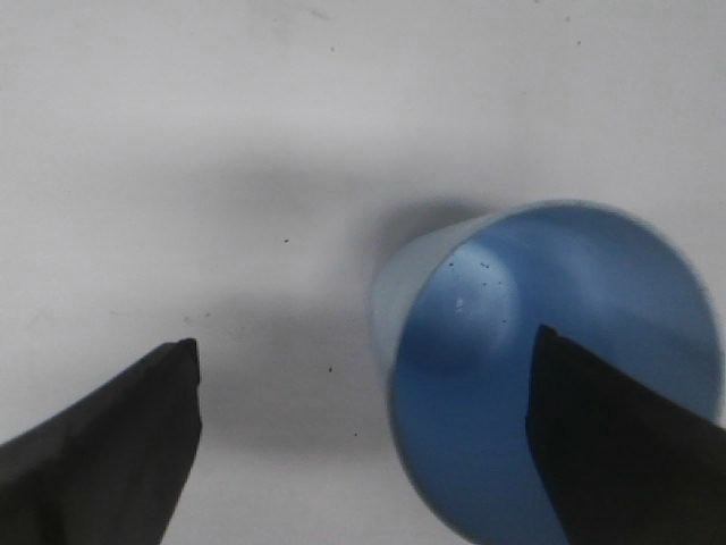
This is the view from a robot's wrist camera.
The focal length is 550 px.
(1) Estimate the distance from the camera to the point at (168, 435).
Solution: 9.6 cm
(2) does the camera sit more than 45 cm from the point at (445, 302)
Answer yes or no.
Solution: no
(3) Could you estimate how far the point at (613, 156) is from the camera?
Solution: 20.1 cm
(4) What's the camera's distance to the point at (605, 131)?
Solution: 20.0 cm
